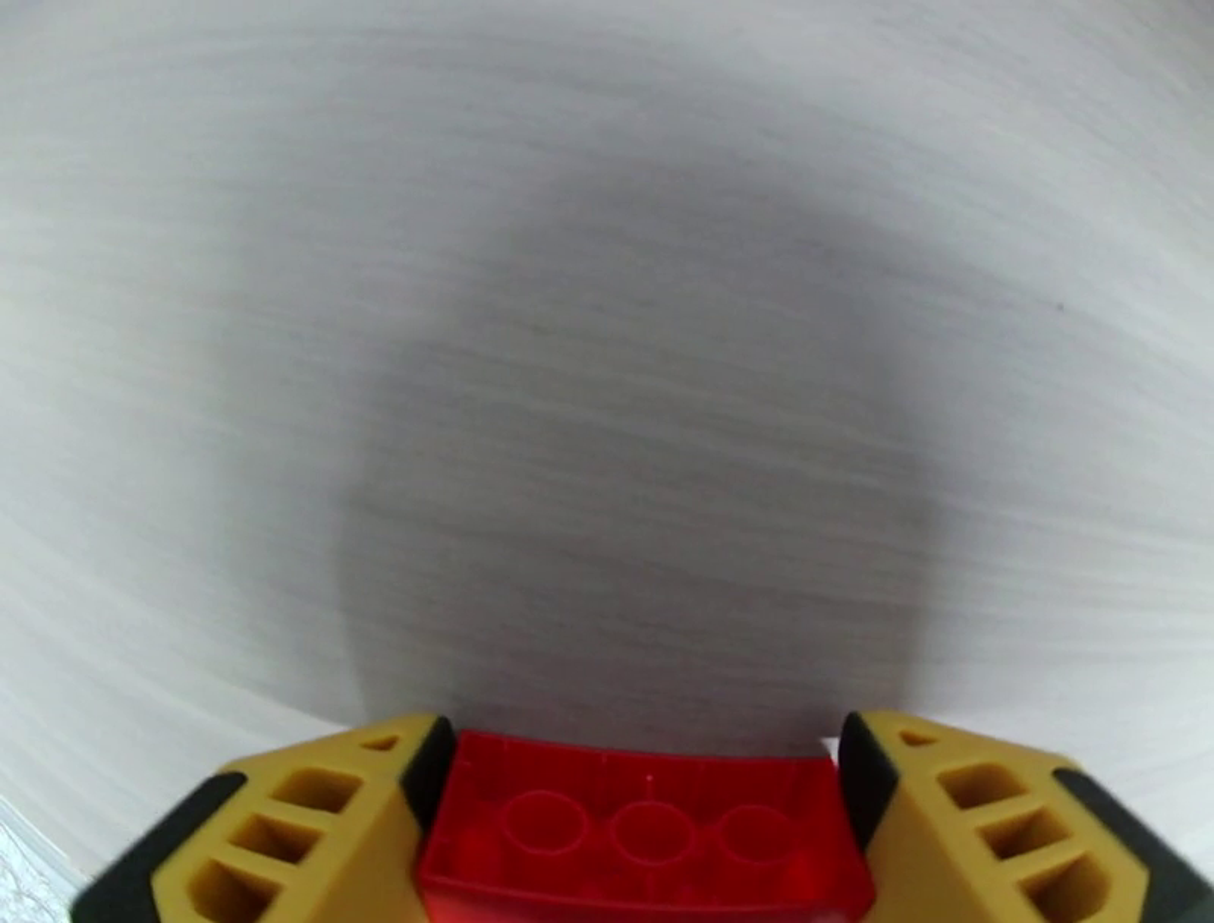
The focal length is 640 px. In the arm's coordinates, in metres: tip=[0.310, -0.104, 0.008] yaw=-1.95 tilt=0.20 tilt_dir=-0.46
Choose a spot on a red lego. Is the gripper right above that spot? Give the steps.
Red lego: pixel (645, 843)
Going straight down, the gripper lands at: (642, 764)
Offset right in the picture ≈ -0.001 m
Offset up in the picture ≈ 0.004 m
Picture right, in the arm's axes = (cos(yaw), sin(yaw)) = (cos(-1.95), sin(-1.95)) = (-0.370, -0.929)
Picture up, in the arm's axes = (-sin(yaw), cos(yaw)) = (0.929, -0.370)
Move = offset right · picture right + offset up · picture up = -0.001 · (-0.370, -0.929) + 0.004 · (0.929, -0.370) = (0.004, -0.001) m
Goal = tip + move = (0.310, -0.104) + (0.004, -0.001) = (0.314, -0.105) m
Length of the move = √(0.004² + (-0.001)²) = 0.004 m
Lined up (within 0.02 m)? 0.004 < 0.02, so yes
